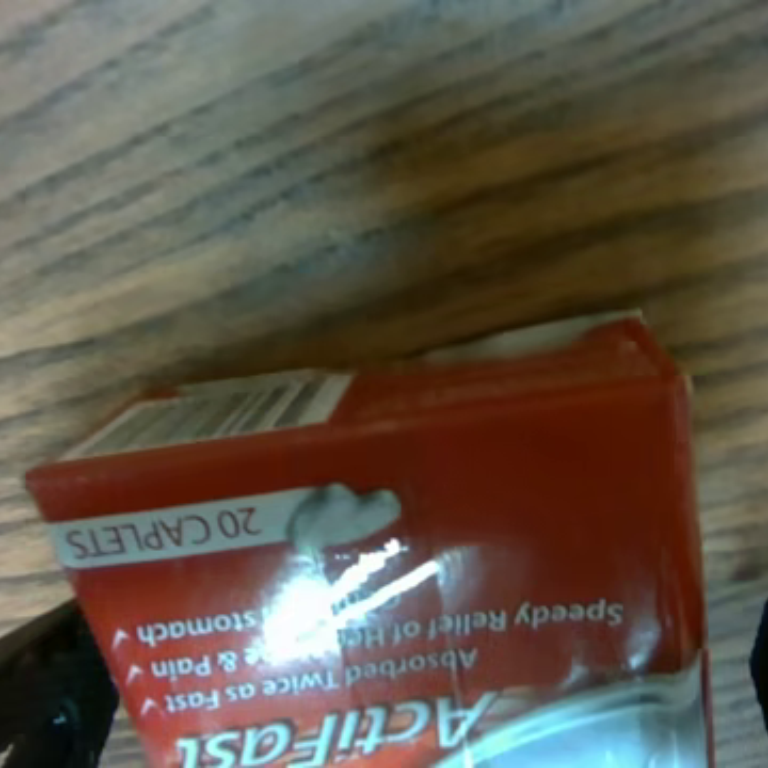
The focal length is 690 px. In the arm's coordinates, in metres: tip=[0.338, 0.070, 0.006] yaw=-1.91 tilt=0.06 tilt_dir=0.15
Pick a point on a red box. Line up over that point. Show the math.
Red box: at (380, 551)
Where the gripper would land: (427, 635)
Gap right in the picture: about -0.005 m
Gap up in the picture: about 0.023 m
Picture right, in the arm's axes = (cos(yaw), sin(yaw)) = (cos(-1.91), sin(-1.91)) = (-0.333, -0.943)
Picture up, in the arm's axes = (-sin(yaw), cos(yaw)) = (0.943, -0.333)
Move = gap right * picture right + gap up * picture up = -0.005 * (-0.333, -0.943) + 0.023 * (0.943, -0.333) = (0.023, -0.003) m
New position = tip + move = (0.338, 0.070) + (0.023, -0.003) = (0.361, 0.067) m
Distance to move = sqrt(0.023^2 + (-0.003)^2) = 0.023 m
Lined up already (within 0.02 m)? 0.023 >= 0.02, so no
